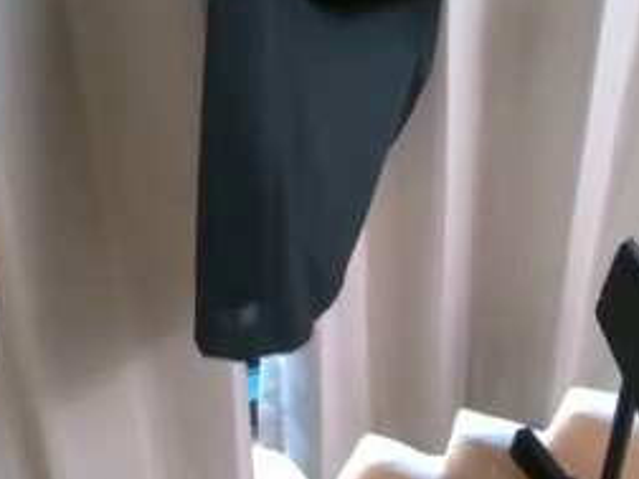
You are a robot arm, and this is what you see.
How far is the point at (145, 348) from where the picture was taken? [cm]
103.9
Please verify whether the lens is less than 140 centimeters from the point at (173, 214). Answer yes or no.
yes
camera to the point at (396, 155) longer than camera to the point at (472, 285)? Answer yes or no.
no
What's the camera depth reading for the point at (112, 361)? [cm]
102.4
Compute the depth of the point at (526, 249) in camera coordinates. [cm]
114.4
What is the distance between the camera and the point at (546, 97)? [cm]
103.5
